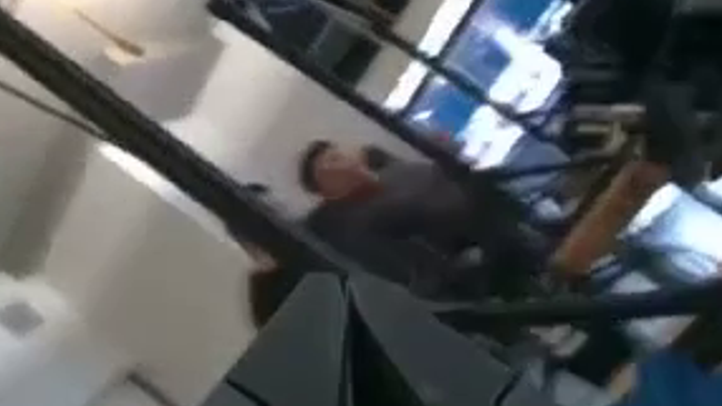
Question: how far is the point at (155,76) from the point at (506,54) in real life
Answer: Around 69.8in, point to point.

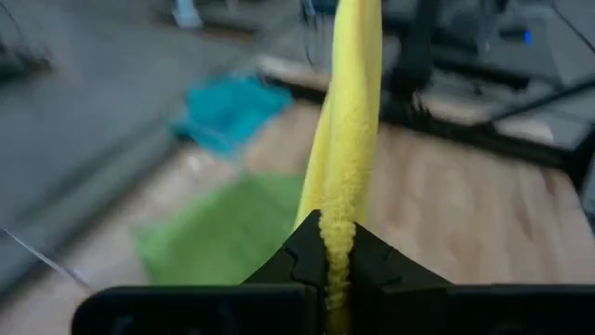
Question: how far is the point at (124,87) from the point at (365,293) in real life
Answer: Around 111.1in, point to point.

